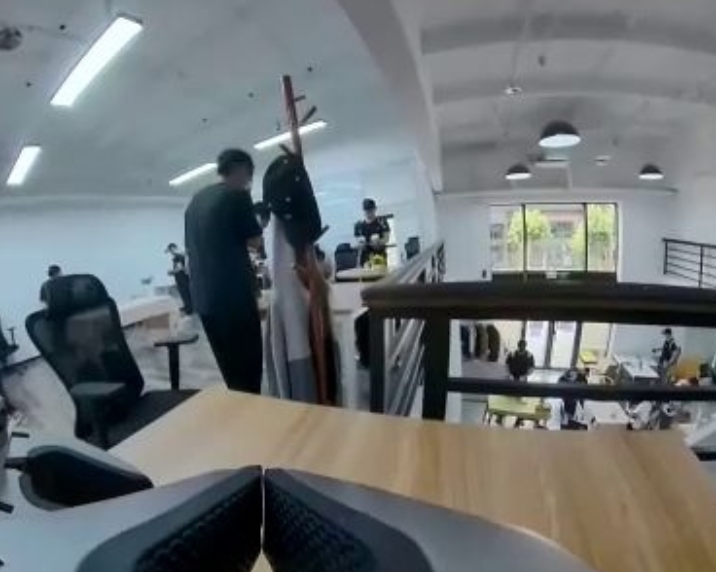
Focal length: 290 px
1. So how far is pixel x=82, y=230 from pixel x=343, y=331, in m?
Somewhere around 4.926 m.
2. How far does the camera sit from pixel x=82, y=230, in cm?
Roughly 348.8 cm.
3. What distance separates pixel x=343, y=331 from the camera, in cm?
Depth: 169.2 cm.
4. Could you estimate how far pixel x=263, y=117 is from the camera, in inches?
Estimated at 176.2 in.
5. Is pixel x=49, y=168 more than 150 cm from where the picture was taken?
yes
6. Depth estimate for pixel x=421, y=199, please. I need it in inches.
Looks like 203.2 in.
